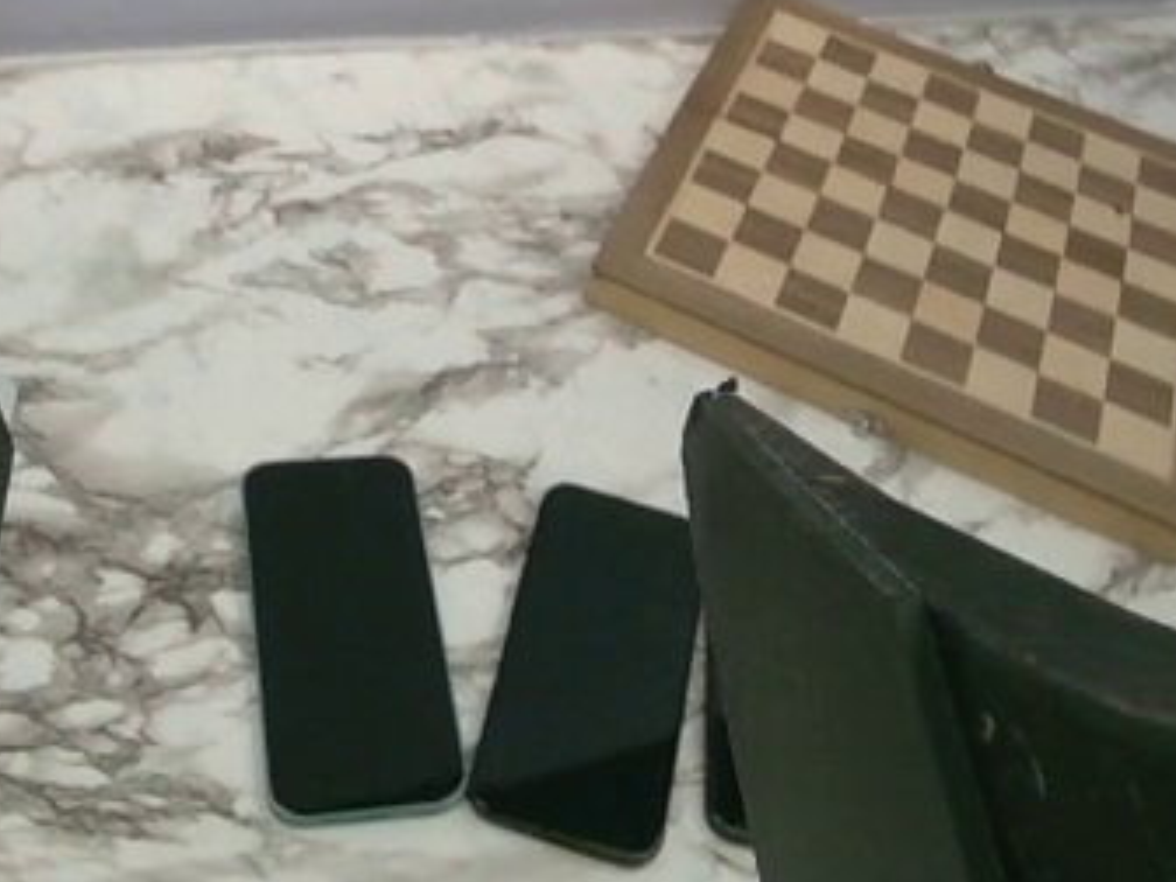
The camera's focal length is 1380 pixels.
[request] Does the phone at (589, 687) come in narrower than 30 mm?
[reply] No.
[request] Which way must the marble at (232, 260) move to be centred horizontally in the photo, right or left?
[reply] right
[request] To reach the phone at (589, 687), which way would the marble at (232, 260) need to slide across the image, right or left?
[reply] right
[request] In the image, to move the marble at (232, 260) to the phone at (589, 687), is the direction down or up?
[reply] down
